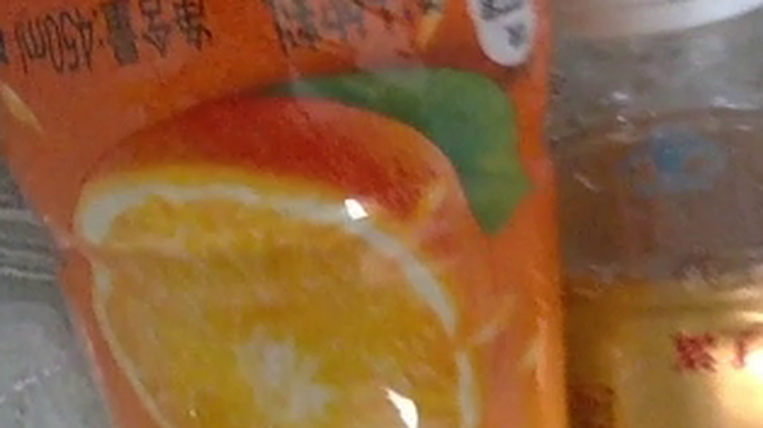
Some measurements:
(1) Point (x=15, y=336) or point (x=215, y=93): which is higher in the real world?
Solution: point (x=215, y=93)
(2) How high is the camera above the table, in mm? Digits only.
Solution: 135
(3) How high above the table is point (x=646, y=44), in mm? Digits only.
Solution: 41
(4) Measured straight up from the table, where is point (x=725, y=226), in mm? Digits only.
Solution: 53
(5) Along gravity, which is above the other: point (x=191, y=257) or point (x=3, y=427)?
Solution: point (x=191, y=257)
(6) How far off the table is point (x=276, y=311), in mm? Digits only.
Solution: 56
